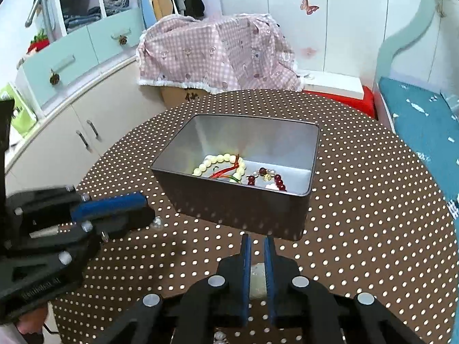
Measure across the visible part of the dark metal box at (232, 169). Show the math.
True span ≈ 11.6 cm
Edges: (223, 225), (242, 115)
Span in pixels = sqrt((242 - 223)^2 + (225 - 115)^2) = 112 px
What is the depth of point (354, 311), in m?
0.063
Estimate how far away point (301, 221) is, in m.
0.166
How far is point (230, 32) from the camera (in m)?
0.754
